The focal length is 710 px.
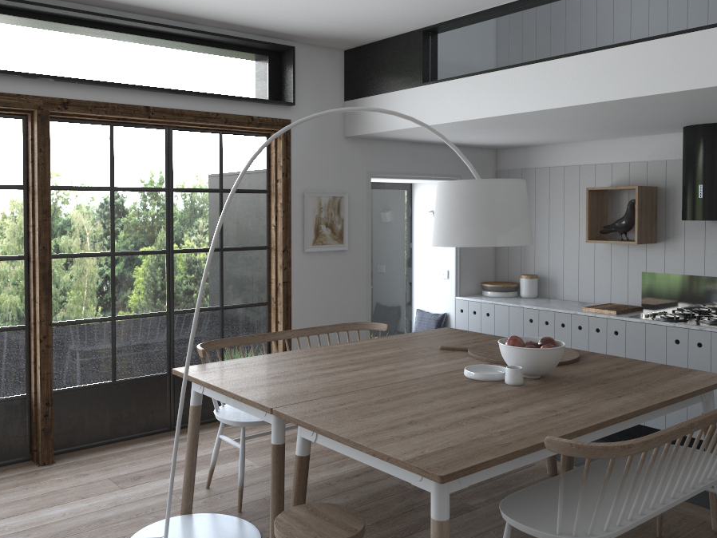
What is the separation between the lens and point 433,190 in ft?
22.2

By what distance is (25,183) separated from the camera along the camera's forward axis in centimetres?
426

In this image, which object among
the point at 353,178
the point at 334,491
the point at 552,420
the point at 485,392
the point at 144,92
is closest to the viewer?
the point at 552,420

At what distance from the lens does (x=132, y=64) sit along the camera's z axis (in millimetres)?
4616

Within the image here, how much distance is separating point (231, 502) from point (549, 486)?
176 centimetres

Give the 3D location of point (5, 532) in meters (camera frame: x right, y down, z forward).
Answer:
(-1.70, 1.28, 3.43)

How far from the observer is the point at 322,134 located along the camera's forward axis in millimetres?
5516

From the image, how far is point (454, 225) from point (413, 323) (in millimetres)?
4098

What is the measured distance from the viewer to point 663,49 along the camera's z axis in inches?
143

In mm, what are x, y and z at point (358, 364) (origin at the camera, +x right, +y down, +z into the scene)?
(3, 496, 3717)

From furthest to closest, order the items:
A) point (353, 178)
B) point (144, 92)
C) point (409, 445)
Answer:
point (353, 178) → point (144, 92) → point (409, 445)

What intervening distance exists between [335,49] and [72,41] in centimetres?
205

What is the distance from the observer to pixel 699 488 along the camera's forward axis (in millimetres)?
2870

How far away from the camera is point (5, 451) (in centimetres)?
431

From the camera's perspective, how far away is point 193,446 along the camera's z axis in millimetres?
3596

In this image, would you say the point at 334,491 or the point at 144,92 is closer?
the point at 334,491

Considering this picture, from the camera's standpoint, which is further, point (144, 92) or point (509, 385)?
point (144, 92)

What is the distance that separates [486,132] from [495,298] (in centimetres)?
173

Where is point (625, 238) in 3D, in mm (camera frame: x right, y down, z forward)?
(2206, -258, 5913)

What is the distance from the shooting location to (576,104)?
404 centimetres

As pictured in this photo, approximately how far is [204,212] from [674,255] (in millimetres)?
3642

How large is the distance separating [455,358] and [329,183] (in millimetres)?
2213

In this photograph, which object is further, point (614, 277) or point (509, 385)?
point (614, 277)
